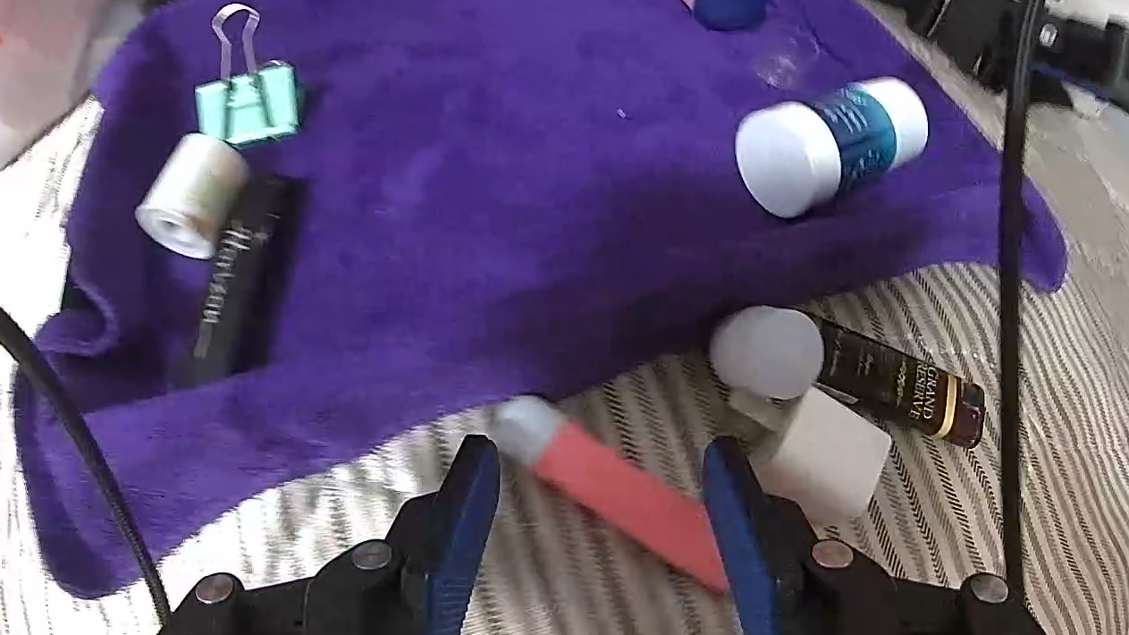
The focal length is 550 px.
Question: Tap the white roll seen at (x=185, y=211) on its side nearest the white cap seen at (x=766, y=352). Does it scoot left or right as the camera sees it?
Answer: Left

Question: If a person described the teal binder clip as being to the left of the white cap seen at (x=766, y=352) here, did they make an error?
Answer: No

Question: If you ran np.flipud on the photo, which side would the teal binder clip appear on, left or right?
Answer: Left

